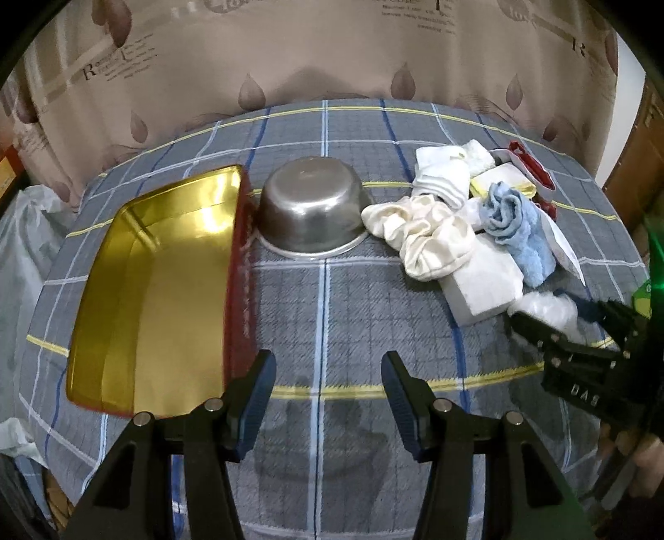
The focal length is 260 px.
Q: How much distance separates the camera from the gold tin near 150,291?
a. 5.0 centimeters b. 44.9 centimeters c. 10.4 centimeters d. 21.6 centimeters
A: d.
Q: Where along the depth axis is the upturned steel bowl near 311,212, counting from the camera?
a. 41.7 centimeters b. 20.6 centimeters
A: b.
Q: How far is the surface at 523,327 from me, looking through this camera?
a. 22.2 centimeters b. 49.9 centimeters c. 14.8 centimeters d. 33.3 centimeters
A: c.
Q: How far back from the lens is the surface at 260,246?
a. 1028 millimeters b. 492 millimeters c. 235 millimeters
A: c.
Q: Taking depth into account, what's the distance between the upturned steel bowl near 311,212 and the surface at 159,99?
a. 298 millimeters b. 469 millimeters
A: b.
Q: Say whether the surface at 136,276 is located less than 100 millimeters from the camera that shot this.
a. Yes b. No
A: b.
